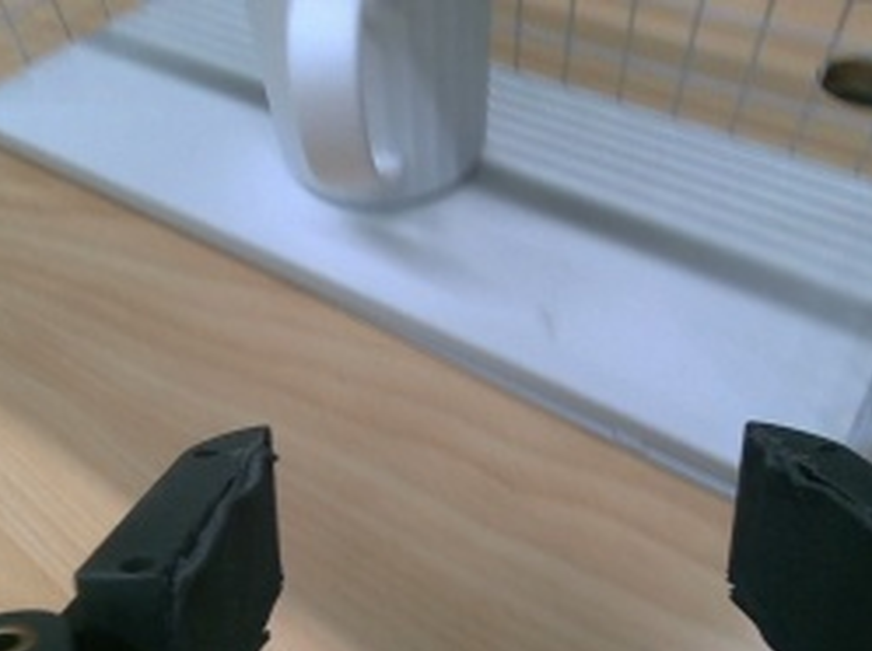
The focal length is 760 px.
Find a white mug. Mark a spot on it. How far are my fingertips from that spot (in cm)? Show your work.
Where the fingertips would meet: pixel (503, 463), depth ~ 11.2 cm
White mug: pixel (404, 96), depth ~ 25.3 cm
Ahead = object depth - fingertip depth = 25.3 - 11.2 = 14.1 cm
Right of the fingertips ~ -2.2 cm
Down from the fingertips ~ -11.4 cm
Distance = sqrt(ahead**2 + right**2 + down**2) = sqrt(14.1**2 + (-2.2)**2 + (-11.4)**2) = 18.3 cm
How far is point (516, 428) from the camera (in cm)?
24.4
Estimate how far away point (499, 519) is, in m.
0.225
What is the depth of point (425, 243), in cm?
27.6
